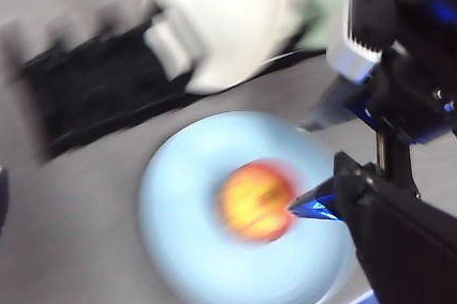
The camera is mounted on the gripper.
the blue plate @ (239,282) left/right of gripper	right
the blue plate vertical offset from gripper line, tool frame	245 millimetres down
